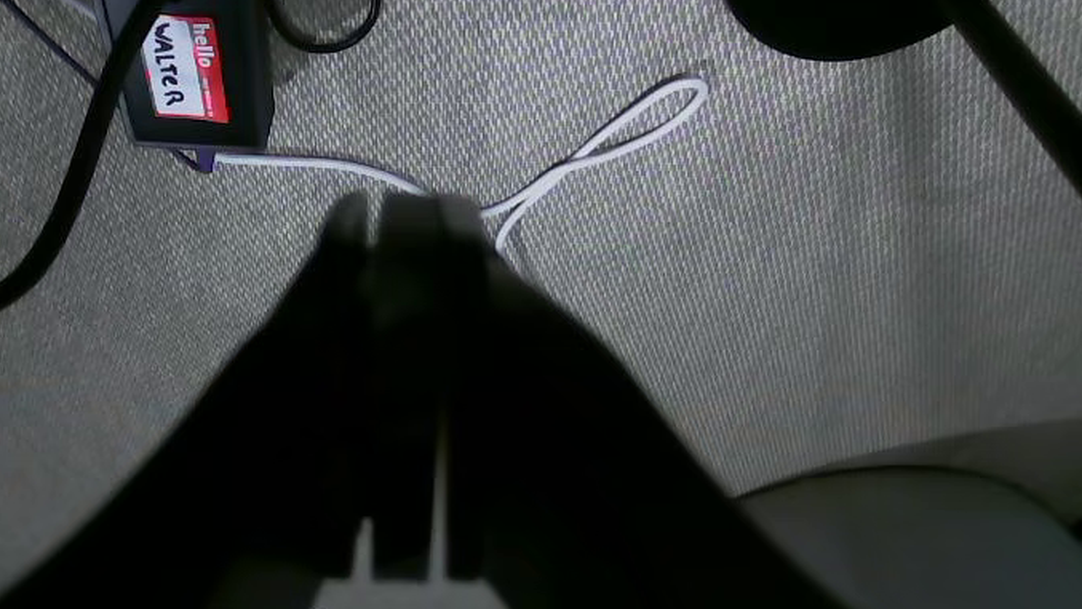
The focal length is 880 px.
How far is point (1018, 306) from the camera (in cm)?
86.1
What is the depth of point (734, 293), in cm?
84.5
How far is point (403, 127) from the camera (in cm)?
70.2
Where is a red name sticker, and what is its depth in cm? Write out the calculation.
Location: (189, 66)
Edges: (176, 15), (192, 119)
Size in pixels = √((192 - 176)² + (119 - 15)²) = 105 px
Real size ≈ 6.5 cm
Distance = focal length × real size / size in pixels = 880 × 6.5 / 105 = 54.5 cm
